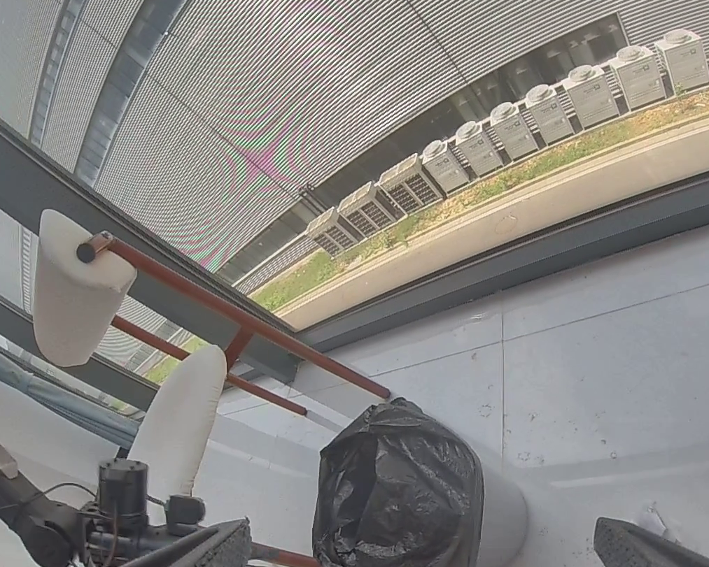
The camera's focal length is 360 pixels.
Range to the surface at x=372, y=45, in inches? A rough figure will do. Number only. 23
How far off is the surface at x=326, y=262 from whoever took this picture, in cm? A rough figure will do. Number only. 102
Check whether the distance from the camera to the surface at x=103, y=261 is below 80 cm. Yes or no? yes
